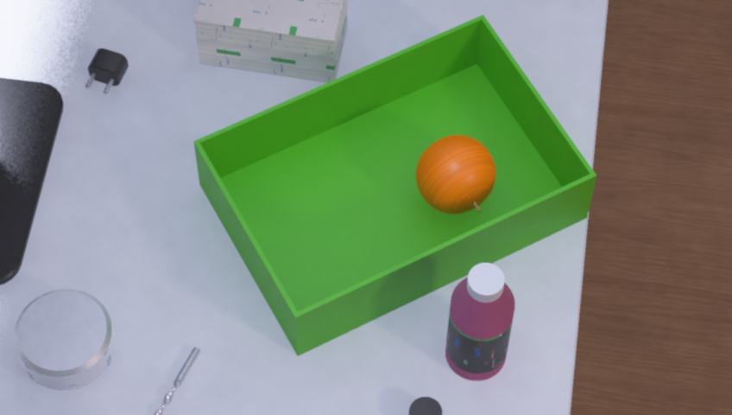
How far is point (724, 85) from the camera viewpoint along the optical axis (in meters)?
2.569

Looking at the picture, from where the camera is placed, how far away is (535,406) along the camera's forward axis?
1527 millimetres

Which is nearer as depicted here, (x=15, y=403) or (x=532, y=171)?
(x=15, y=403)

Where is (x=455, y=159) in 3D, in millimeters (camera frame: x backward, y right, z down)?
(-1566, 80, -43)

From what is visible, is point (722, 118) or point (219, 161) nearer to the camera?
point (219, 161)

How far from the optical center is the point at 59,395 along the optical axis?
60.20 inches

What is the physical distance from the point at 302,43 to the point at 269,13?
42 millimetres

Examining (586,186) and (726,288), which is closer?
(586,186)

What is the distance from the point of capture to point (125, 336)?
1.558 metres

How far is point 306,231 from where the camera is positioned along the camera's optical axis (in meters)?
1.611

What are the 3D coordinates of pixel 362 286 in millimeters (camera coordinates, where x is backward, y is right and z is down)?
(-1503, -3, 67)

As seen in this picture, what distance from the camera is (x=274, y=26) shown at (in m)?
1.644

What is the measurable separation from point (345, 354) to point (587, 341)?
866mm

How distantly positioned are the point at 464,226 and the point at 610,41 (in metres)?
1.061

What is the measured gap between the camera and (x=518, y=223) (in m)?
1.558

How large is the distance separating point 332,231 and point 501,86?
21.8cm

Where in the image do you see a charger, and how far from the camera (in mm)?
(107,68), 1674 mm

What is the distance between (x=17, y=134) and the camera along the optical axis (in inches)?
65.10
